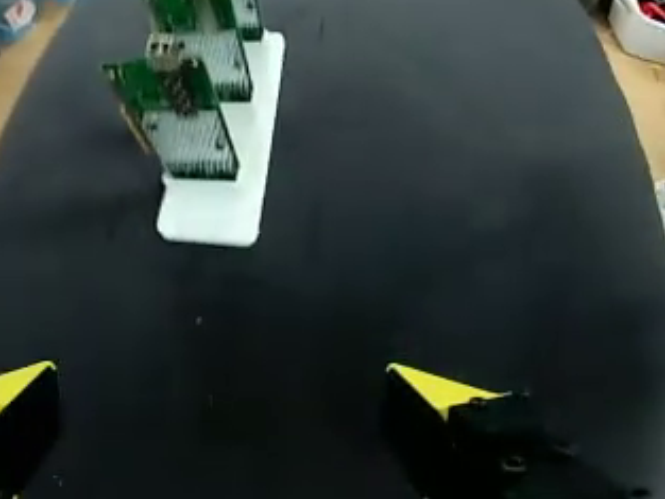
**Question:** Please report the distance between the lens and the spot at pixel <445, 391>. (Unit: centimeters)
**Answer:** 9.4

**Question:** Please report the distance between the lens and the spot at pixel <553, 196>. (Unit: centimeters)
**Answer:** 35.2

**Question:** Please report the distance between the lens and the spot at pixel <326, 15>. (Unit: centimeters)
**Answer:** 43.7

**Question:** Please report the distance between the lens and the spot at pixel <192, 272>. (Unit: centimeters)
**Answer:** 32.4

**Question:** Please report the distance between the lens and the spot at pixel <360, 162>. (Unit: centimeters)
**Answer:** 36.3

